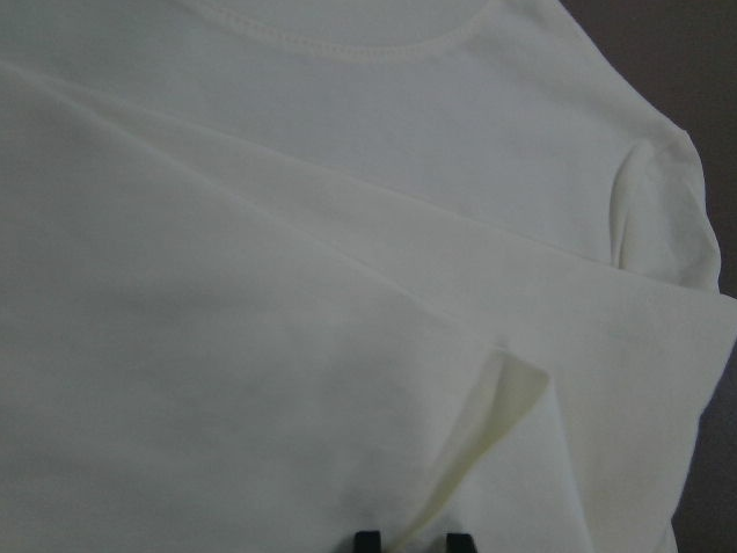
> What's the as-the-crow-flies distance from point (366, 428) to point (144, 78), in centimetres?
12.0
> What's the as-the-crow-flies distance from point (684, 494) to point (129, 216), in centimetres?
23.5
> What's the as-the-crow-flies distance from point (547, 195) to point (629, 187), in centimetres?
5.0
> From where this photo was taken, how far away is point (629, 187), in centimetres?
23.9
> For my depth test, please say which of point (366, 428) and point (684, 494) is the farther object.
point (684, 494)
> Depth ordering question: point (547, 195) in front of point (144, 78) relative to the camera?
No.
